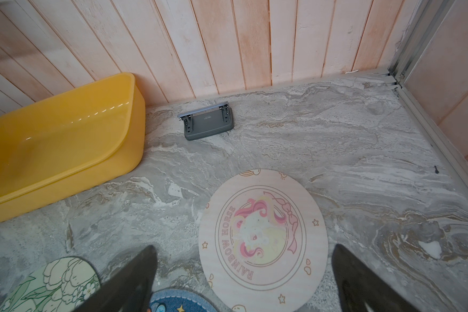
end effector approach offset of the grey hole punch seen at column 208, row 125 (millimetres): 291
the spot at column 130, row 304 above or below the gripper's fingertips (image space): below
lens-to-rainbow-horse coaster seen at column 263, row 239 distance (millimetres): 251
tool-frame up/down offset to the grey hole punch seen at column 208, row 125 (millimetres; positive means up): -28
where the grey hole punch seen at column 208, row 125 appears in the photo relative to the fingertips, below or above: above
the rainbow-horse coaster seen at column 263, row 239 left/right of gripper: right
